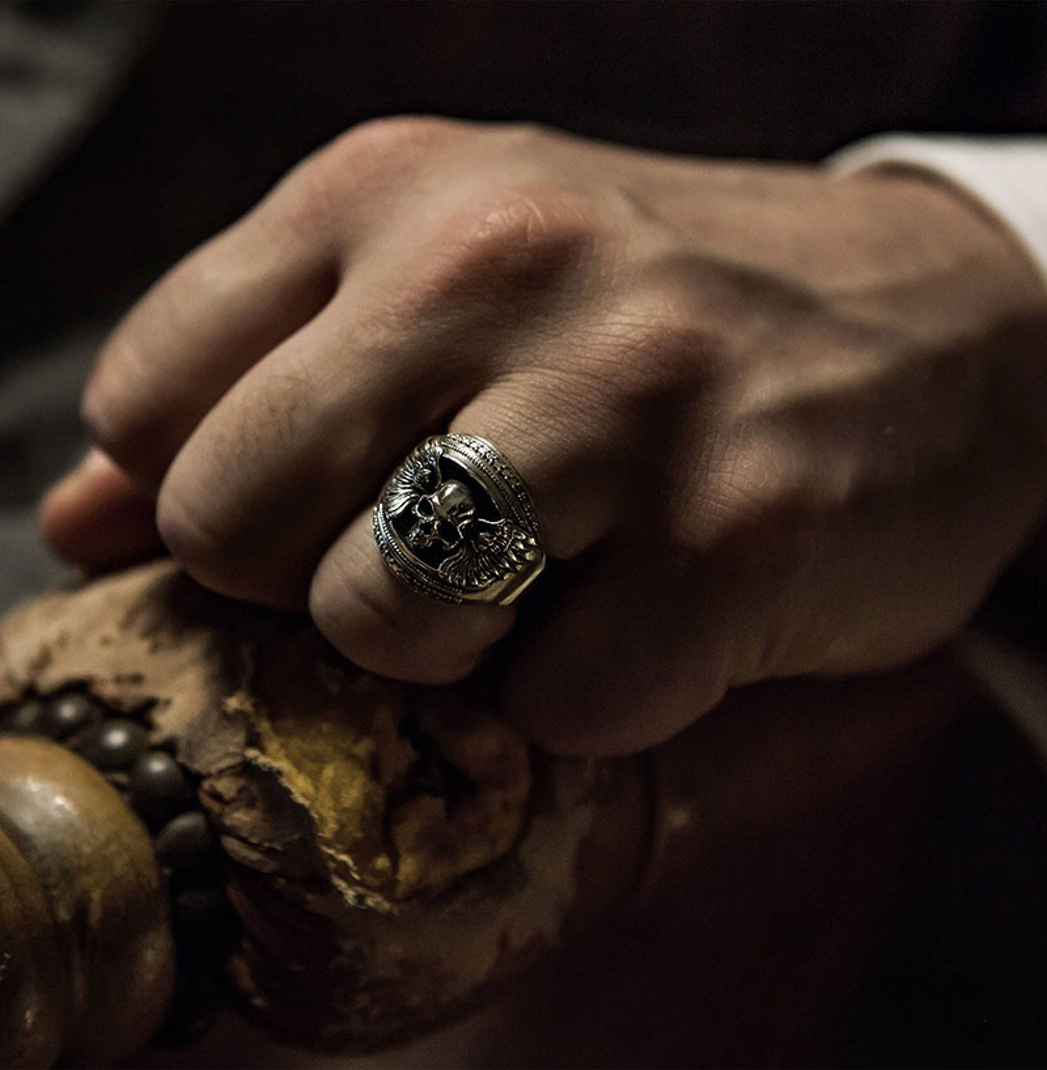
the silver ring at pixel column 460, row 523 further from lens than the spot at pixel column 950, row 482
Write 1 for yes and 0 for no.
0

distance camera the dark wooden bead at pixel column 111, row 743
A rough figure will do.
about 25 cm

The spot at pixel column 24, row 704: less than 18 cm from camera? Write 1 for yes and 0 for no.
0

I'd like the distance from the camera to the spot at pixel column 114, row 675. A rough figure will do.
about 25 cm

